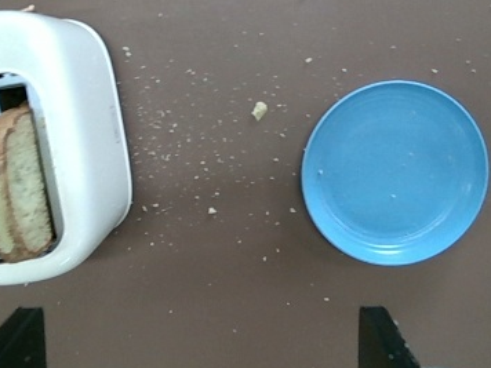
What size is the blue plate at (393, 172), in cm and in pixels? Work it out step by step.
Real size: about 19.5 cm
Edges: (302, 172), (487, 172)
Size in the image = 487 - 302 = 185 px
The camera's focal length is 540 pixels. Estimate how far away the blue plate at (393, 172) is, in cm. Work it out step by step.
Distance = focal length * real size / size in the image = 540 * 19.5 / 185 = 56.9 cm
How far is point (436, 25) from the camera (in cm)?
57.1
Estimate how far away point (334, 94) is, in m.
0.578
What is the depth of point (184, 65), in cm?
57.5
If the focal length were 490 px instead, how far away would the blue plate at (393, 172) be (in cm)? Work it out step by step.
Distance = focal length * real size / size in the image = 490 * 19.5 / 185 = 51.6 cm
